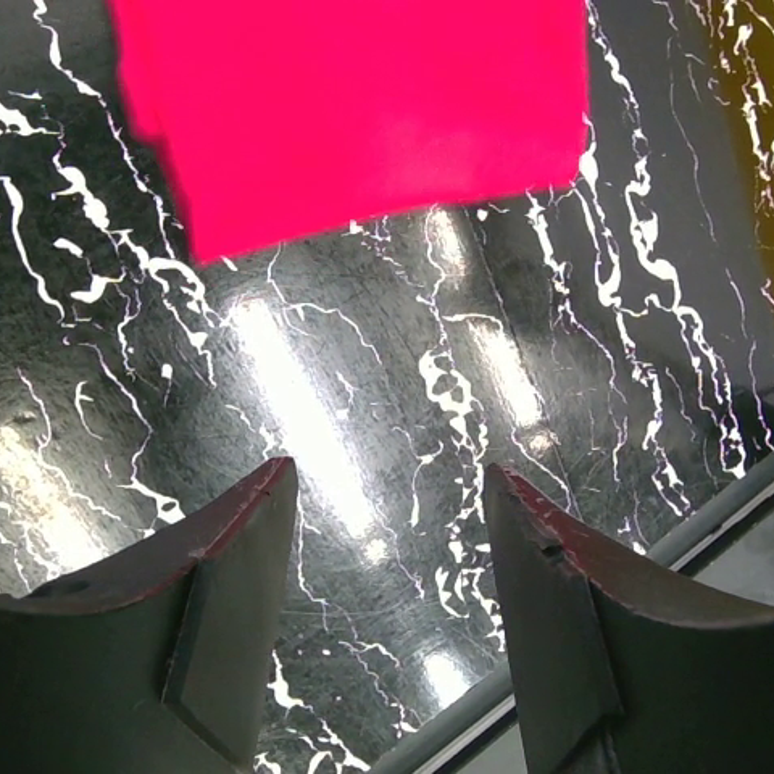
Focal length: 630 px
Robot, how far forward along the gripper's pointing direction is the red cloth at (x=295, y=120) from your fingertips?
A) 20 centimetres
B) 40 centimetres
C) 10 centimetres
A) 20 centimetres
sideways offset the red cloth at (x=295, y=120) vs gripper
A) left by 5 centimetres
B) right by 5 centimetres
A) left by 5 centimetres
